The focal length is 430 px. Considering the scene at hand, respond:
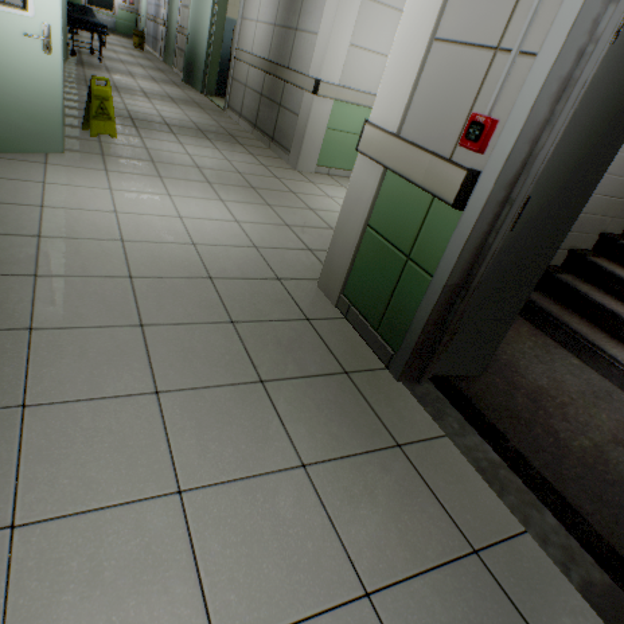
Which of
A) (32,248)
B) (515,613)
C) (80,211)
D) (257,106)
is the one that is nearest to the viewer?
(515,613)

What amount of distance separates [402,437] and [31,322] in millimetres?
1860

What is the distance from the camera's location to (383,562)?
1518 mm

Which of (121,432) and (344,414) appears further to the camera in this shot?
(344,414)

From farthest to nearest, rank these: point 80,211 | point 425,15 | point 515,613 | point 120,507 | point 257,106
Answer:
point 257,106 > point 80,211 > point 425,15 > point 515,613 > point 120,507

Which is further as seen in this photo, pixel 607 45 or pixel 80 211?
pixel 80 211

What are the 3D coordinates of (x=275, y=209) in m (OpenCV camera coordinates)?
(-0.38, -1.05, 4.32)

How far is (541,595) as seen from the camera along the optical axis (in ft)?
5.22

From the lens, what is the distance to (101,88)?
4.66m

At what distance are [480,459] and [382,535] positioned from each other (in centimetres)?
74

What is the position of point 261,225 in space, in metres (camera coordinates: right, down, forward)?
(-0.46, -0.79, 3.86)

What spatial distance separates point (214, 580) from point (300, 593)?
271 millimetres

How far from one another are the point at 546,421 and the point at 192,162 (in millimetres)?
4376

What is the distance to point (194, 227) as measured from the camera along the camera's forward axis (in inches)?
135

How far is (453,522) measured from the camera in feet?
5.72

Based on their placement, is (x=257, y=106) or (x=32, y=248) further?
(x=257, y=106)

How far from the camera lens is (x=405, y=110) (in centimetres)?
232

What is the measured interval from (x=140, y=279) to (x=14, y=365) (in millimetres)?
946

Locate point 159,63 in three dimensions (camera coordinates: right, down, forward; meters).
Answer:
(-4.68, -7.59, 12.78)

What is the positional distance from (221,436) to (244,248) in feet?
6.20

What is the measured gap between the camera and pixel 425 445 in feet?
6.77

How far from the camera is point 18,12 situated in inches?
125

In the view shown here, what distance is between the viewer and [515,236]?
84.2 inches
